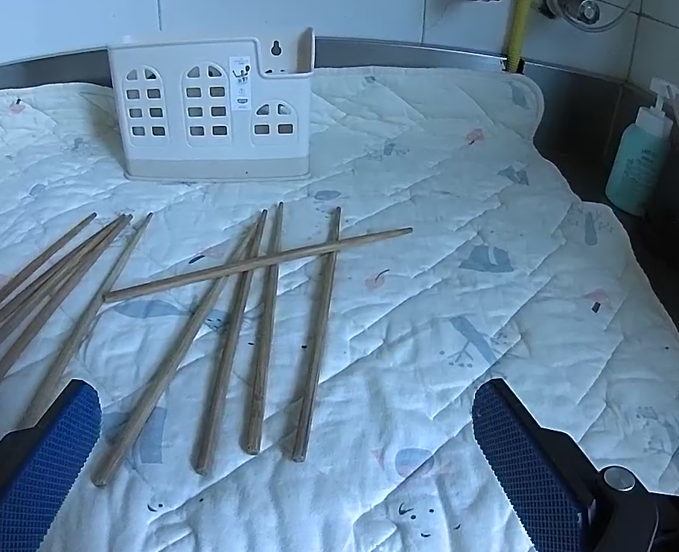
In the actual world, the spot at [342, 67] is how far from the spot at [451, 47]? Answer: 5.7 inches
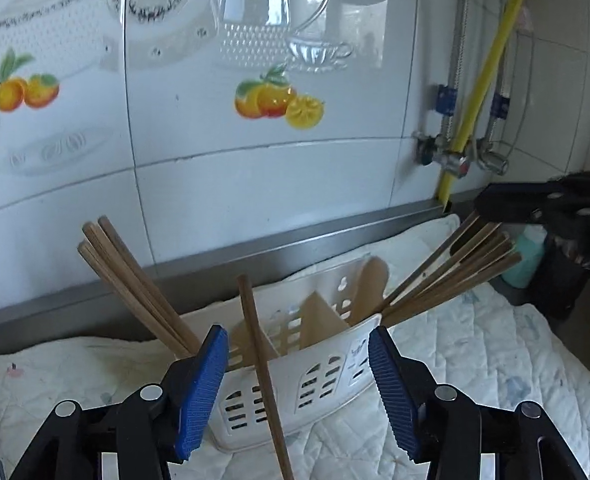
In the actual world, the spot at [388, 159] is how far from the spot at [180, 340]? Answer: 13.5 inches
